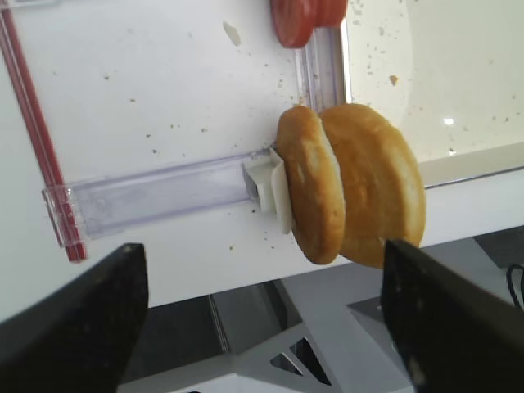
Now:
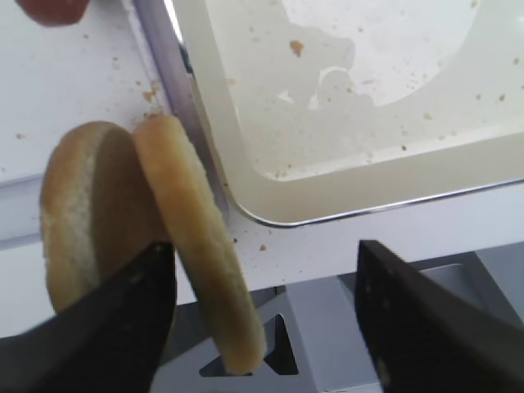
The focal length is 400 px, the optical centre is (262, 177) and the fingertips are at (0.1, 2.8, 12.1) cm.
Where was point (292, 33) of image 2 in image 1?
[392, 70]
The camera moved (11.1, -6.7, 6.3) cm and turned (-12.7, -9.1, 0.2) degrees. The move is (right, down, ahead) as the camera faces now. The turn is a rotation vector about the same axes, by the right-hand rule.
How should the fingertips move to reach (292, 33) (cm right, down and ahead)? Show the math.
Match in image 1: (392, 70)
Lens distortion: small
Corrected for the turn = (392, 70) rotated by (12.7, 9.1, -0.2) degrees = (483, -46)
Disparity in x = 483 - 292 = 191 px
Pixels from centre = 483 - 262 = 221 px
Depth = (focal length · move right - pixels from centre · move ahead) / disparity = (400 · 11.1 - 221 · 6.3) / 191 = (4440 - 1392.3) / 191 = 3047.7 / 191 = 16.0 cm
Right of the camera = (x - centre x) · depth / focal length = (292 - 262) · 16.0 / 400 = 1.2 cm
Down from the camera = (y - centre y) · depth / focal length = (33 - 177) · 16.0 / 400 = -5.8 cm
Offset = (right, down, depth) - fingertips = (1.2, -5.8, 16.0) - (0.1, 2.8, 12.1) = (1.1, -8.6, 3.9) cm
Would closing now pinch that exact spot? no
